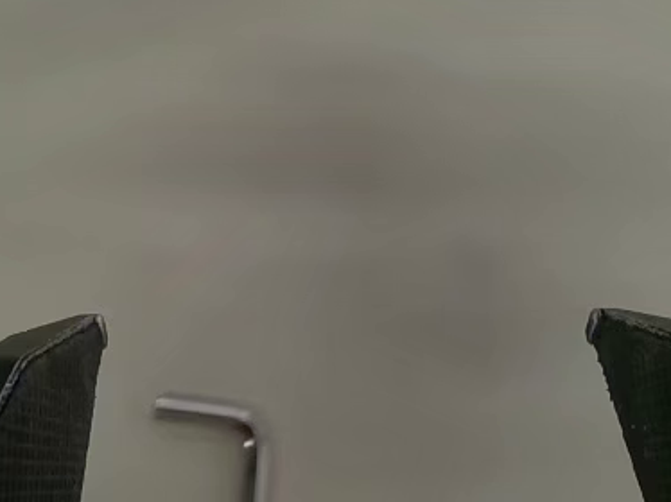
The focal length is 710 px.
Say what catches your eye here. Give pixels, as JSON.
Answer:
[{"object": "worktop", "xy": [277, 88]}]

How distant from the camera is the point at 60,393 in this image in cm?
7.9

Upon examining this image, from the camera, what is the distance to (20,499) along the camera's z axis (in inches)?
2.61

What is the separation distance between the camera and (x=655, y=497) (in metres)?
0.090

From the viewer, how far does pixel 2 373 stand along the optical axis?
68 mm

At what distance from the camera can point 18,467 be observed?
66 millimetres

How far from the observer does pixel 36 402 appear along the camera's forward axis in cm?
7.2

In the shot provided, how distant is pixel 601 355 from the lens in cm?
10.5
